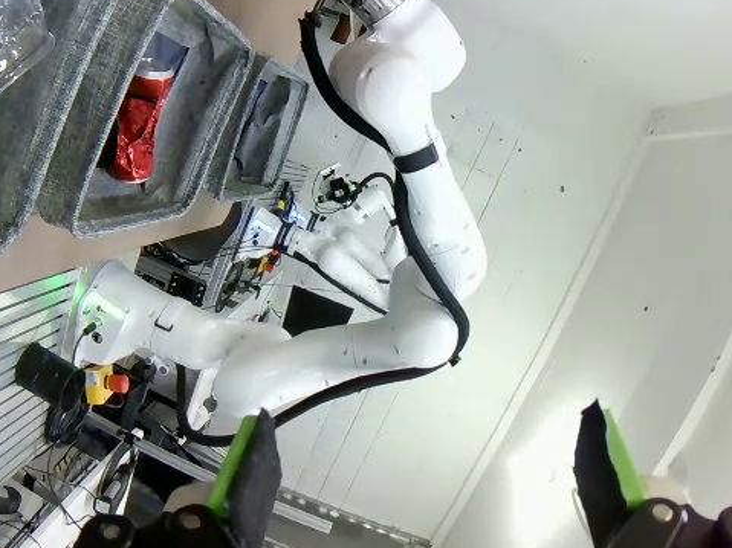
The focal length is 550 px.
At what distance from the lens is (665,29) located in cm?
238.7

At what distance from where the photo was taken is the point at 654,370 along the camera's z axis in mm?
2474

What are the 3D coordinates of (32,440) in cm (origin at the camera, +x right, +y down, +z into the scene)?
(-62.7, 30.8, 87.6)

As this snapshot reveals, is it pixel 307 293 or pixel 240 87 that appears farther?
pixel 307 293

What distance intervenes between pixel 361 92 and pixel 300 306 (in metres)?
2.408

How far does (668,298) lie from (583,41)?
1.706m

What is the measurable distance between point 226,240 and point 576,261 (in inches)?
109.64

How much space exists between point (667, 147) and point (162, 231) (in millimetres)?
3470

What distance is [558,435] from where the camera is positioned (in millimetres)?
3156

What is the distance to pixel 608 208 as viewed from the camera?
147.08 inches

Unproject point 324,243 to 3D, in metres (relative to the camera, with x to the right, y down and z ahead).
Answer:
(-0.164, -0.121, 2.196)

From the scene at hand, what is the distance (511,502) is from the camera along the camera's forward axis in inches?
129.73

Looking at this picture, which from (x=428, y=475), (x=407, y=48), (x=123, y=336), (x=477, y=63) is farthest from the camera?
(x=428, y=475)

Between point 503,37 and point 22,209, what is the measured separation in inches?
153.04

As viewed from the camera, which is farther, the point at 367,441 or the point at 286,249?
the point at 367,441

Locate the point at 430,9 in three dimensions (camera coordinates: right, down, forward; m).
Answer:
(0.077, -0.332, 0.639)

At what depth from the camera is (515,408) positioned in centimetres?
392.8

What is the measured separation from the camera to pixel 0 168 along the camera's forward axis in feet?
1.016

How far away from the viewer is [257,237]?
2082 mm

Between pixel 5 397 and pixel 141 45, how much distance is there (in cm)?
67.0

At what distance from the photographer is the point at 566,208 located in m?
3.767

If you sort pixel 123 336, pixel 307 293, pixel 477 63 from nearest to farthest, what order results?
pixel 123 336
pixel 307 293
pixel 477 63
